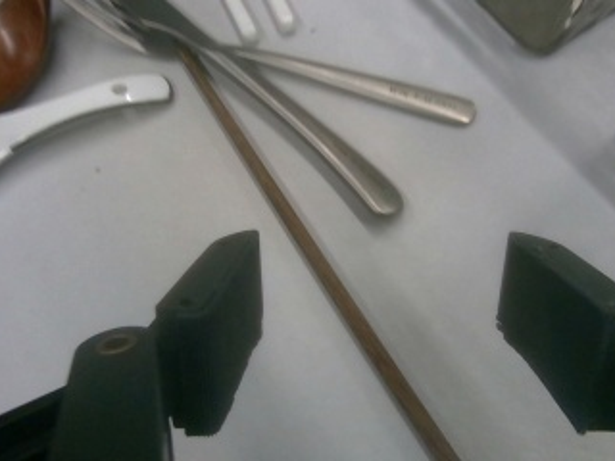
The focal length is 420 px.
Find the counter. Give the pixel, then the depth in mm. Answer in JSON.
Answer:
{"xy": [131, 252], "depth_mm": 178}

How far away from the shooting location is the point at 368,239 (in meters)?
0.17

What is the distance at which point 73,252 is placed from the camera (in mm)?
181

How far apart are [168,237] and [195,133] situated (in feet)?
0.16

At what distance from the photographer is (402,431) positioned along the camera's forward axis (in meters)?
0.14

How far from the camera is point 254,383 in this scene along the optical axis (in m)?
0.16

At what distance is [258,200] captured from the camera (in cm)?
17.7

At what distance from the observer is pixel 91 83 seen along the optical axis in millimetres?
204

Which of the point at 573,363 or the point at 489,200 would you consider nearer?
the point at 573,363

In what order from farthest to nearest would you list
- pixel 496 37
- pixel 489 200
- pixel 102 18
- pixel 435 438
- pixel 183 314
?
pixel 102 18 → pixel 496 37 → pixel 489 200 → pixel 435 438 → pixel 183 314

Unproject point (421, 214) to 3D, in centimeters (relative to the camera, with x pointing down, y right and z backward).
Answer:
(-0.7, 4.6, -16.6)

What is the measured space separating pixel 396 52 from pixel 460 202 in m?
0.08

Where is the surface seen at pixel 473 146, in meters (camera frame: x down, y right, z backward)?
(-0.035, 0.070, -0.171)

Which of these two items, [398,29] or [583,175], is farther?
[398,29]

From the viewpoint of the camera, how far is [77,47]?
0.691 ft

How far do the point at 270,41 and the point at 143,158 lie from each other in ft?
0.26

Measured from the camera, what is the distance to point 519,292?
89 millimetres

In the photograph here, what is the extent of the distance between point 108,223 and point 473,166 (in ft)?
0.51
